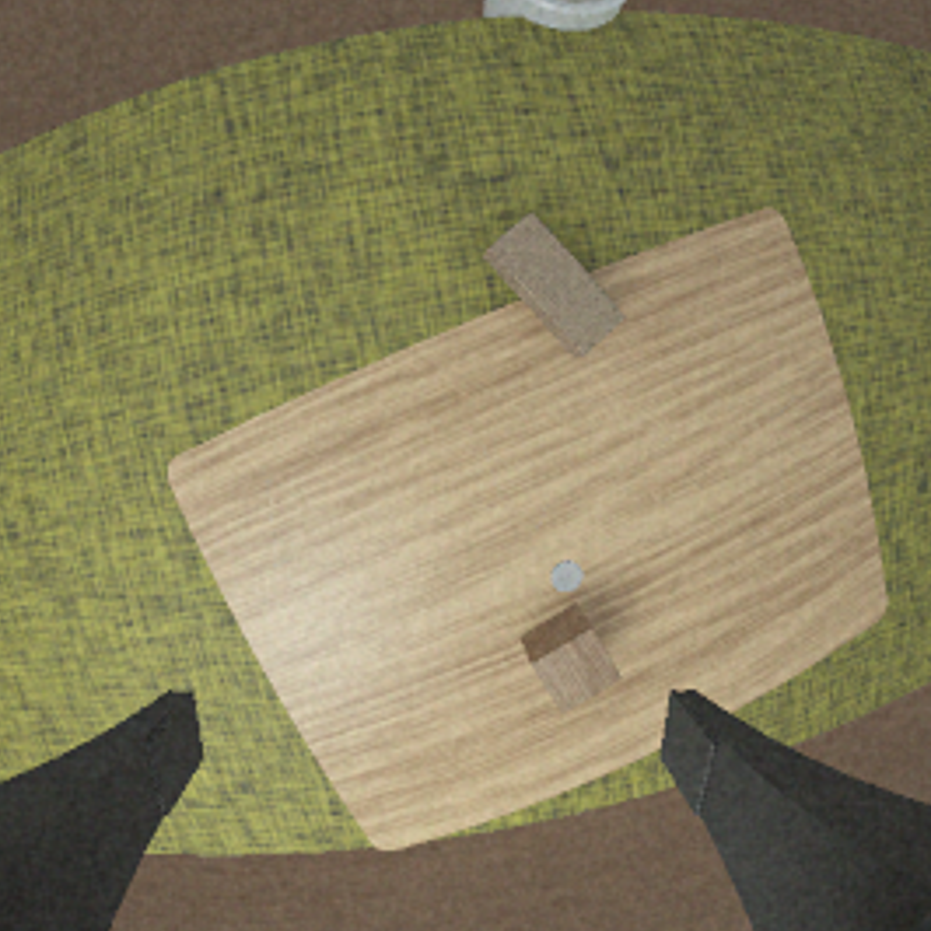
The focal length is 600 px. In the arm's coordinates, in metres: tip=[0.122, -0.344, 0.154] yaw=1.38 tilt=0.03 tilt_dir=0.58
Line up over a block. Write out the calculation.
Block: pixel (568, 659)
Where the gripper would land: (423, 515)
Offset right in the image ≈ 0.078 m
Offset up in the image ≈ -0.073 m
Image right, in the arm's axes = (cos(yaw), sin(yaw)) = (cos(1.38), sin(1.38)) = (0.190, 0.982)
Image up, in the arm's axes = (-sin(yaw), cos(yaw)) = (-0.982, 0.190)
Move = offset right · image right + offset up · image up = 0.078 · (0.190, 0.982) + (-0.073) · (-0.982, 0.190) = (0.087, 0.063) m
Target = tip + move = (0.122, -0.344) + (0.087, 0.063) = (0.209, -0.281) m
Length of the move = √(0.087² + 0.063²) = 0.107 m
Lined up before the move (within 0.02 m)? 0.107 ≥ 0.02, so no
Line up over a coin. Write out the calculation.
Coin: pixel (565, 575)
Where the gripper would land: (423, 515)
Offset right in the image ≈ 0.083 m
Offset up in the image ≈ -0.037 m
Image right, in the arm's axes = (cos(yaw), sin(yaw)) = (cos(1.38), sin(1.38)) = (0.190, 0.982)
Image up, in the arm's axes = (-sin(yaw), cos(yaw)) = (-0.982, 0.190)
Move = offset right · image right + offset up · image up = 0.083 · (0.190, 0.982) + (-0.037) · (-0.982, 0.190) = (0.052, 0.074) m
Target = tip + move = (0.122, -0.344) + (0.052, 0.074) = (0.174, -0.270) m
Length of the move = √(0.052² + 0.074²) = 0.090 m
Lined up before the move (within 0.02 m)? 0.090 ≥ 0.02, so no
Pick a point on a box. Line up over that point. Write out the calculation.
Box: pixel (554, 285)
Where the gripper would land: (423, 515)
Offset right in the image ≈ 0.068 m
Offset up in the image ≈ 0.126 m
Image right, in the arm's axes = (cos(yaw), sin(yaw)) = (cos(1.38), sin(1.38)) = (0.190, 0.982)
Image up, in the arm's axes = (-sin(yaw), cos(yaw)) = (-0.982, 0.190)
Move = offset right · image right + offset up · image up = 0.068 · (0.190, 0.982) + 0.126 · (-0.982, 0.190) = (-0.111, 0.091) m
Target = tip + move = (0.122, -0.344) + (-0.111, 0.091) = (0.011, -0.253) m
Length of the move = √((-0.111)² + 0.091²) = 0.144 m
Lined up before the move (within 0.02 m)? 0.144 ≥ 0.02, so no
